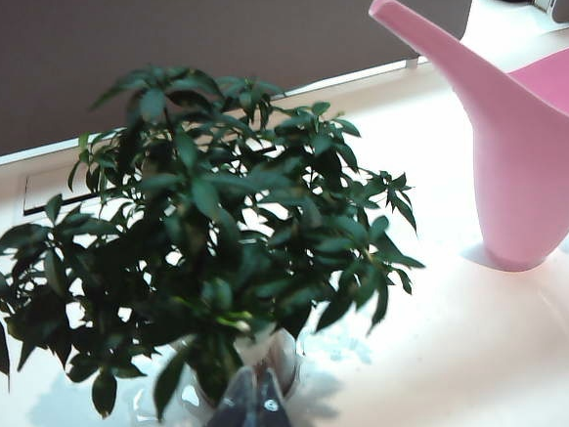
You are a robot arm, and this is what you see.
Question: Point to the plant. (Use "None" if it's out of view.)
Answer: (222, 258)

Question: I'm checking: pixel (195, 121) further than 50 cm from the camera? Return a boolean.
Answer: false

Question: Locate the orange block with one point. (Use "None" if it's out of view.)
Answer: None

